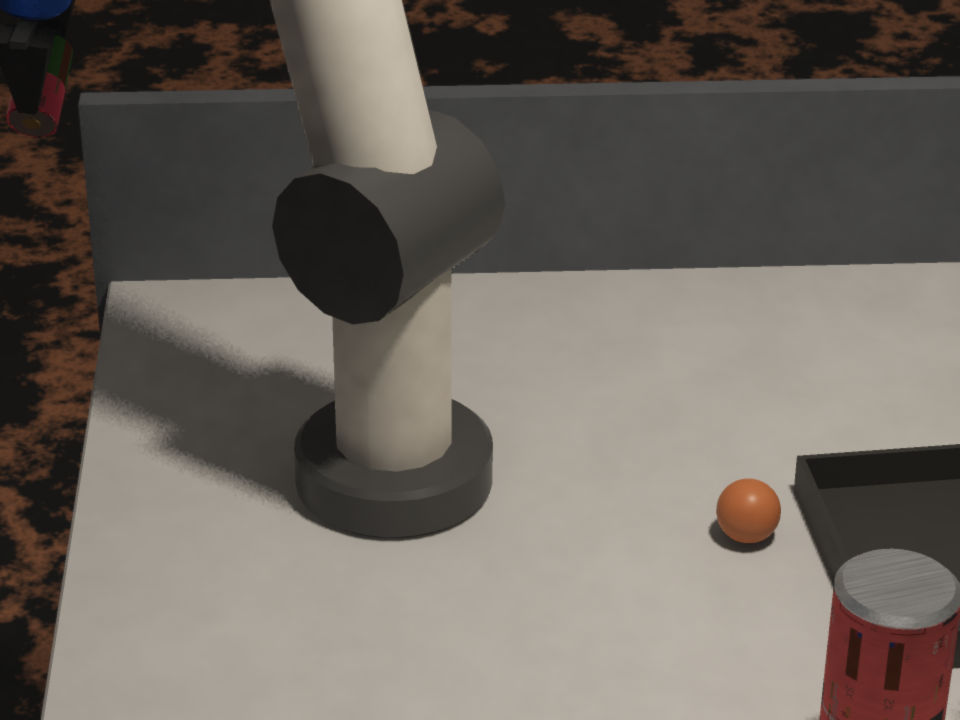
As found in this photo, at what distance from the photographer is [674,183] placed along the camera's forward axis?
1706 millimetres

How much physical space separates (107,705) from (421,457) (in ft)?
0.844

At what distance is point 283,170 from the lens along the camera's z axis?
5.523 feet

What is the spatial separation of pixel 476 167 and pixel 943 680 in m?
0.408

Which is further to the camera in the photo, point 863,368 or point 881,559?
point 863,368

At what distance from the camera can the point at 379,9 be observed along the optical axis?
1.329 metres

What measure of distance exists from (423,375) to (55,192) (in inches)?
83.03

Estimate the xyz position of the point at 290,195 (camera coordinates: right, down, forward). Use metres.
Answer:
(-0.110, -0.096, 1.370)

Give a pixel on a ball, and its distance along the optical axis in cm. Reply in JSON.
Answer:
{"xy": [748, 510], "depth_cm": 143.0}

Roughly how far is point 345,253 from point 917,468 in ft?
1.324

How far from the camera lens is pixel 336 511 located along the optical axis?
4.769 feet

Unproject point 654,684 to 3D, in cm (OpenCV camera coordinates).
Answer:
(9.9, 18.5, 134.0)

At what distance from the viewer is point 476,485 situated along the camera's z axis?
4.808 ft

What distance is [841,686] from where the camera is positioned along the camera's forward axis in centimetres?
123.5

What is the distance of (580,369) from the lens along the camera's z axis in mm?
1625

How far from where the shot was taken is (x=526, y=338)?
165.9cm

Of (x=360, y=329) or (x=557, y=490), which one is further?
(x=557, y=490)
